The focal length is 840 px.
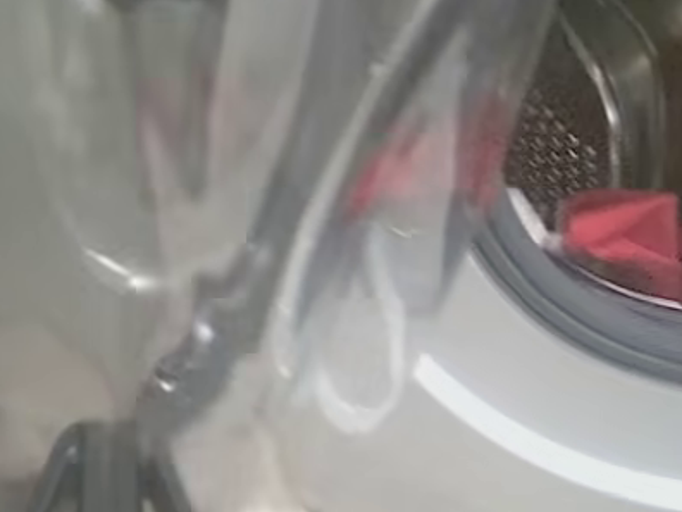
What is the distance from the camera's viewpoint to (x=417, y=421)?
2.017 ft

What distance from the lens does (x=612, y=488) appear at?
0.601 m

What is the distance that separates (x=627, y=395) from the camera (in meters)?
0.594

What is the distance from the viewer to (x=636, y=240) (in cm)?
63.0

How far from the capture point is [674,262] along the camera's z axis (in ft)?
2.075

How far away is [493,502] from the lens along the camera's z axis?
24.61 inches

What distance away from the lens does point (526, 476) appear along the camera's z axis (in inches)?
24.03

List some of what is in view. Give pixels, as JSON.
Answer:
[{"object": "washing machine door", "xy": [0, 145]}]
